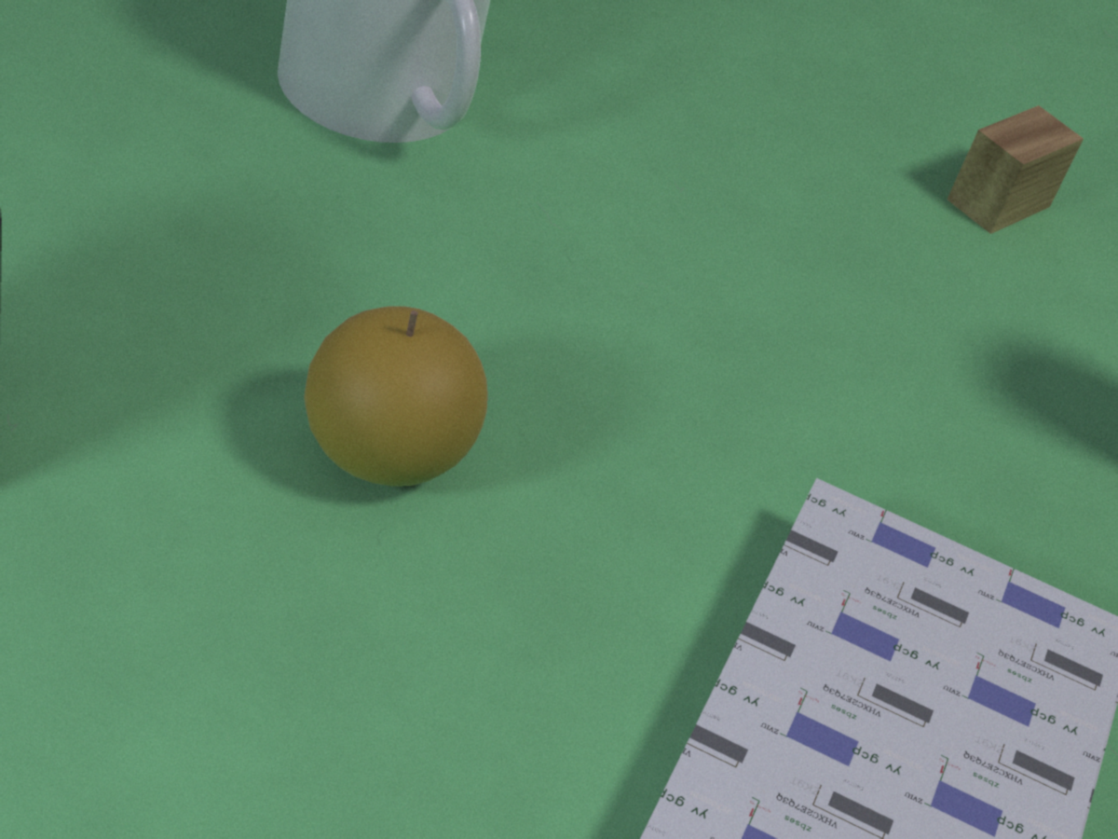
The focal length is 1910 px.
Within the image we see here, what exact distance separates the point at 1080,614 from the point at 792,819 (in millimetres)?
158

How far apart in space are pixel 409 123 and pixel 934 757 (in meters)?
0.374

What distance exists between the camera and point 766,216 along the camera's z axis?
34.18 inches

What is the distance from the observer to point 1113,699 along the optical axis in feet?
2.188

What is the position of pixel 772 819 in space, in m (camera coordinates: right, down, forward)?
(0.067, 0.126, 0.599)

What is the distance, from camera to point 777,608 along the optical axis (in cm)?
66.4

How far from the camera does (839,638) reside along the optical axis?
0.660 m

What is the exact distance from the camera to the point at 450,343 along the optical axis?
2.212ft

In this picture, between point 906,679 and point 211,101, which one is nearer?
point 906,679

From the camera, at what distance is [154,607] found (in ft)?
2.092

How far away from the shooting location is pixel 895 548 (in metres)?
0.697

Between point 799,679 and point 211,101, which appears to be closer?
point 799,679

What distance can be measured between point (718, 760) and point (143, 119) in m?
0.392

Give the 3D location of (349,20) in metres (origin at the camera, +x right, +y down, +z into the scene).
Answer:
(-0.088, -0.168, 0.806)

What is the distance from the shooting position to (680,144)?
2.934ft

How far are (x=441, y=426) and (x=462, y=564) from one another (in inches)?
2.05

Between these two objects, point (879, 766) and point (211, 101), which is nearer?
point (879, 766)

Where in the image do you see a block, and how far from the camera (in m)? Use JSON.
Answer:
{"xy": [1015, 169], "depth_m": 0.873}
